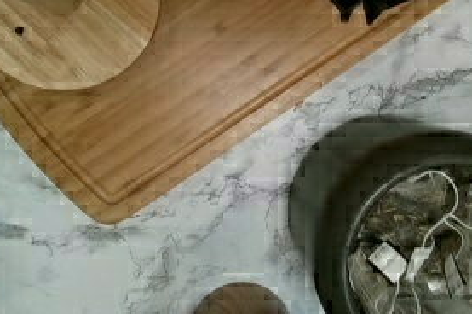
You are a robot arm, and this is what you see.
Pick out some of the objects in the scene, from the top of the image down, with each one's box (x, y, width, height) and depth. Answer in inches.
1. tea bag: [365, 176, 81, 71]; 12.5 in
2. tea bag: [348, 249, 44, 65]; 12.3 in
3. tea bag: [416, 253, 34, 49]; 12.2 in

